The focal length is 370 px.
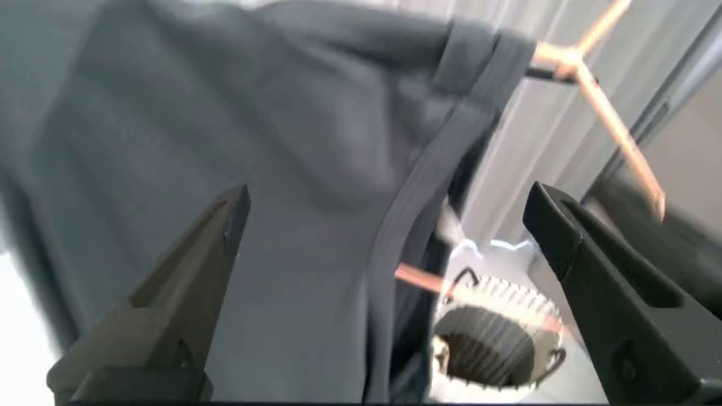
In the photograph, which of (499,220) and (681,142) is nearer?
(681,142)

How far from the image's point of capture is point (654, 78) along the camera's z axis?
50.86 inches

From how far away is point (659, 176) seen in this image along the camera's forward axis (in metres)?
1.364

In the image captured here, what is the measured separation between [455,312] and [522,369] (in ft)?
0.886

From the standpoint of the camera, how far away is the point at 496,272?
186.0cm

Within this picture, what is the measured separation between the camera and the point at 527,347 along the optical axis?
3.976 feet

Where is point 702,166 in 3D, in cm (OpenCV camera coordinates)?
(118.6, -13.7, 125.6)

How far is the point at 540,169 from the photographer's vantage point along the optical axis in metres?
1.706

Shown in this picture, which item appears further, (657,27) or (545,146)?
(545,146)

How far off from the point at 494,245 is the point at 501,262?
111 millimetres

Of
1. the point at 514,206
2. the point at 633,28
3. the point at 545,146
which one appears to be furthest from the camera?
the point at 514,206

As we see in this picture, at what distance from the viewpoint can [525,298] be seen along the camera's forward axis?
119.0 centimetres

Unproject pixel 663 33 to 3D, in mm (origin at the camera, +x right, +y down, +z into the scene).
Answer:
(1007, -570, 1198)

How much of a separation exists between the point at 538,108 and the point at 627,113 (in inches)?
12.40

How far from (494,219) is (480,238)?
0.144 m

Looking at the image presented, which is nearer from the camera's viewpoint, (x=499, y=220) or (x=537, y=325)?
(x=537, y=325)

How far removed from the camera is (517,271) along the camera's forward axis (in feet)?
6.274

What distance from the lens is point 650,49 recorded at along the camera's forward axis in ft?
4.067

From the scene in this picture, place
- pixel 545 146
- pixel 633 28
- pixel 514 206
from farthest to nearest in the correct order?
pixel 514 206
pixel 545 146
pixel 633 28

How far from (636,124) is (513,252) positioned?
0.861 m

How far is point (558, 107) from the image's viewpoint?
4.916ft

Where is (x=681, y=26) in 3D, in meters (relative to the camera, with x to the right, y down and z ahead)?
(1.048, -0.582, 1.180)

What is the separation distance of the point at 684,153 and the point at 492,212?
76.0 cm
